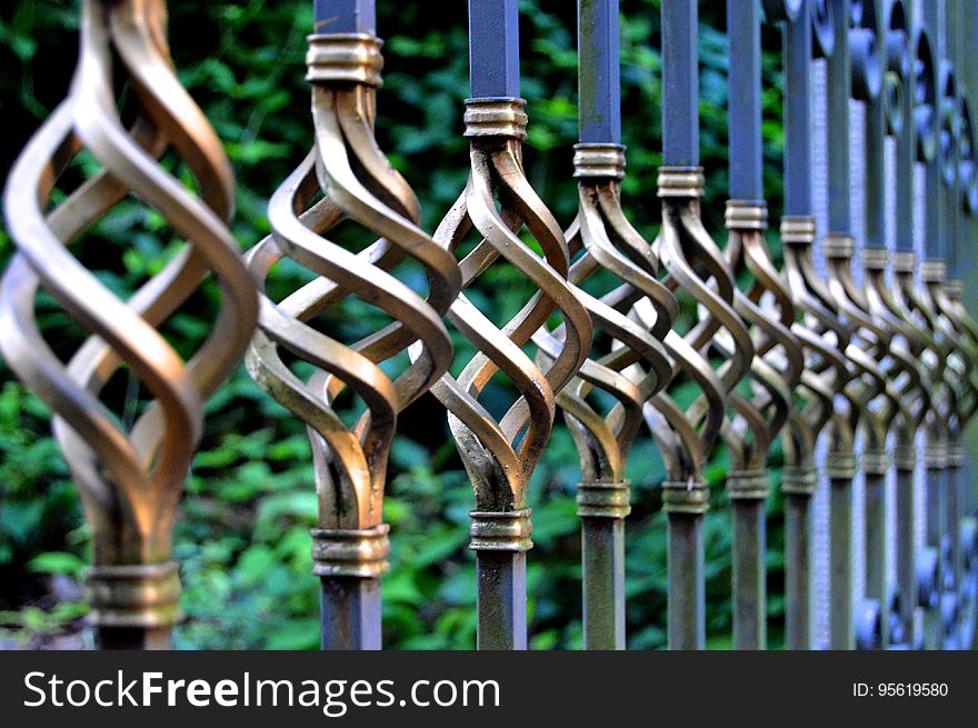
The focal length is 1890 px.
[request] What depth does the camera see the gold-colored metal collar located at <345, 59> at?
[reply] Approximately 68.2 centimeters.
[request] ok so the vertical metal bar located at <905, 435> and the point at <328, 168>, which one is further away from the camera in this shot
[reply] That would be the vertical metal bar located at <905, 435>.
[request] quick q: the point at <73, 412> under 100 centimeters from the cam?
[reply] yes
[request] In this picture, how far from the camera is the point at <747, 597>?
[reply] Estimated at 108.4 centimeters.
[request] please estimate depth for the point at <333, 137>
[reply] Looks like 68.1 centimeters.
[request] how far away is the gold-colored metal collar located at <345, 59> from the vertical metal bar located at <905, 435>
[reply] The distance is about 81.0 centimeters.
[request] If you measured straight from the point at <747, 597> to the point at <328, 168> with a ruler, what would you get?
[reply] Around 50.2 centimeters, point to point.
